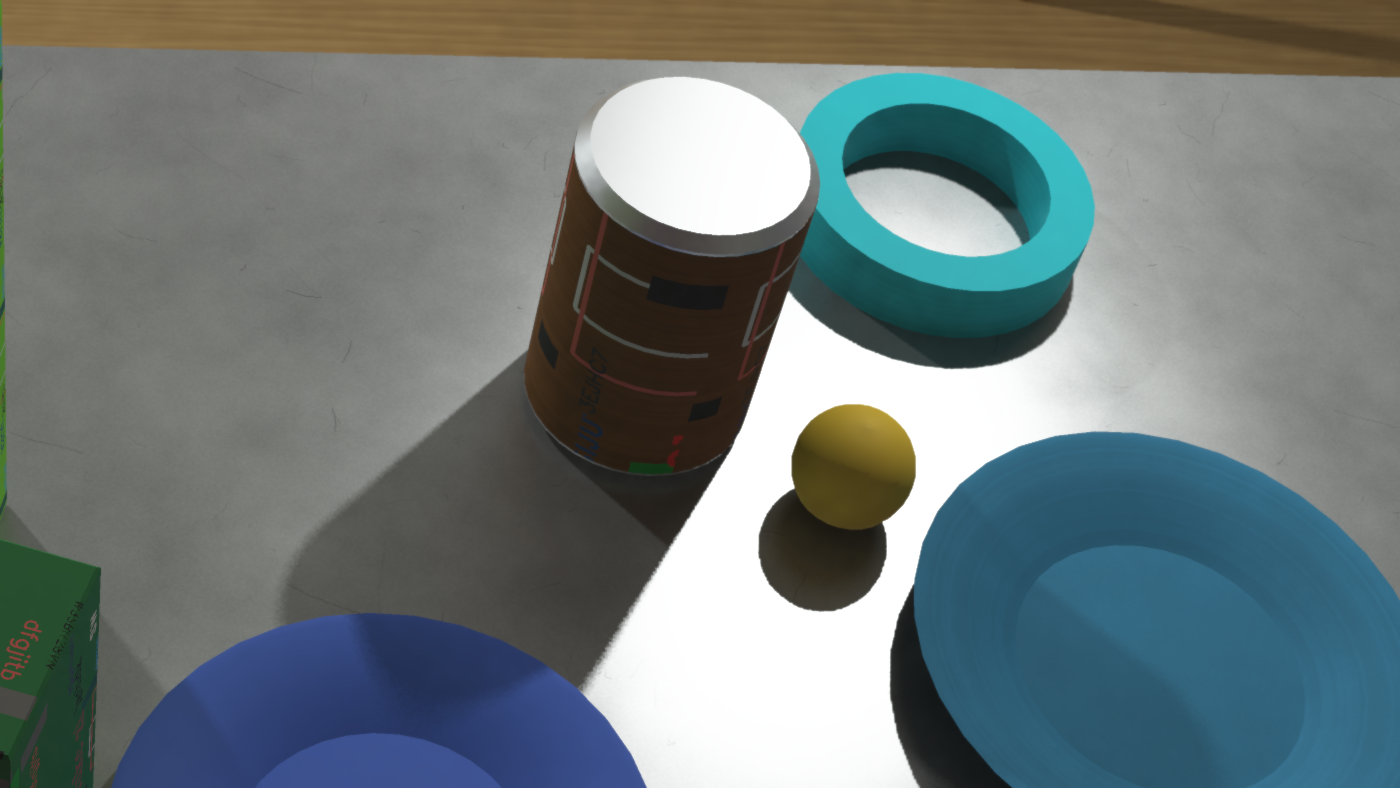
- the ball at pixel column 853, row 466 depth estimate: 77 cm
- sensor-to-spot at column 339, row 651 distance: 71 cm
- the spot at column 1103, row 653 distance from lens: 78 cm
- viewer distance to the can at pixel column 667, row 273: 72 cm
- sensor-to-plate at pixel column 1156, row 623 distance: 79 cm
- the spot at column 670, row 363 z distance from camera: 75 cm
